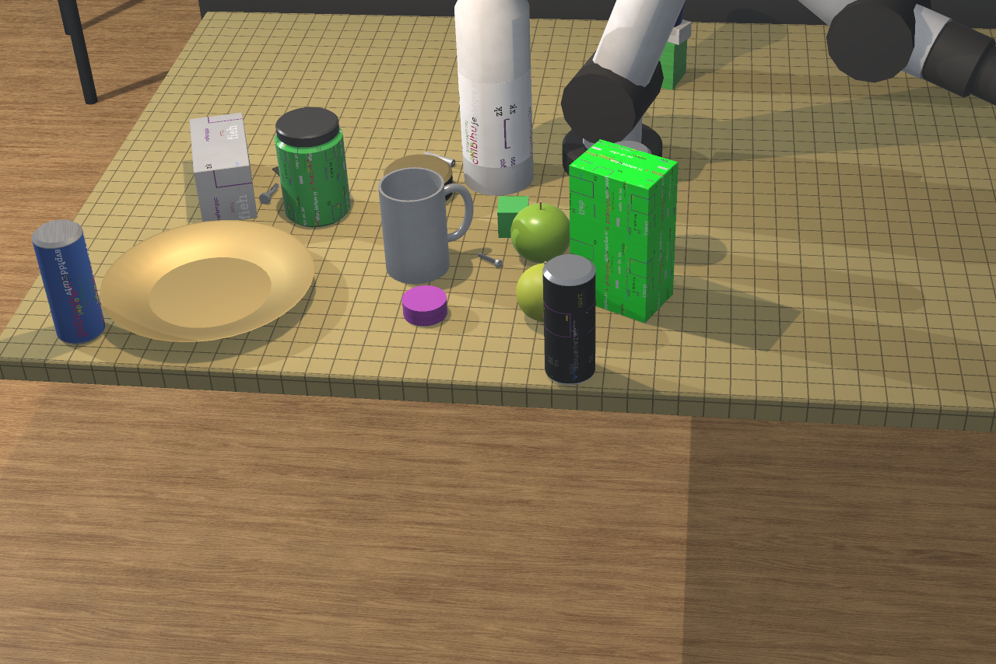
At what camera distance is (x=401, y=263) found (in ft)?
5.67

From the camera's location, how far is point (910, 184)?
187.5 cm

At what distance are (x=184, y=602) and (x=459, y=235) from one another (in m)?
0.76

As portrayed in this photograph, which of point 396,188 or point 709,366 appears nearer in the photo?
point 709,366

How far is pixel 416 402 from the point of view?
2.52m

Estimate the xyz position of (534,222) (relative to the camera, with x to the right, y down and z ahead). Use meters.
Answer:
(0.041, -0.124, 1.726)

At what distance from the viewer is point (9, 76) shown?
3522 millimetres

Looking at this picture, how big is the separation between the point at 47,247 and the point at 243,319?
0.23 meters

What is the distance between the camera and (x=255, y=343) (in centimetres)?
166.2

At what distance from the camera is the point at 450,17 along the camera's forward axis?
2.30 meters

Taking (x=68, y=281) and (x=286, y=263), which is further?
(x=286, y=263)

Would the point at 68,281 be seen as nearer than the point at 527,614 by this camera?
Yes

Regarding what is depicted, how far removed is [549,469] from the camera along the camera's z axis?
2.38 m

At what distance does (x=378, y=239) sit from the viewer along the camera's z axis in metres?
1.82

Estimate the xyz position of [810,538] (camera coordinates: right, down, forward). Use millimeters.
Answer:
(459, 304, 2237)

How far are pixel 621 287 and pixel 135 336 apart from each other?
0.54 metres

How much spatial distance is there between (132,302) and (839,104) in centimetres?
96.9

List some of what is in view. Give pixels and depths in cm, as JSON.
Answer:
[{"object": "bolt", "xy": [267, 196], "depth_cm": 188.3}, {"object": "mug", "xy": [418, 223], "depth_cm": 169.3}]
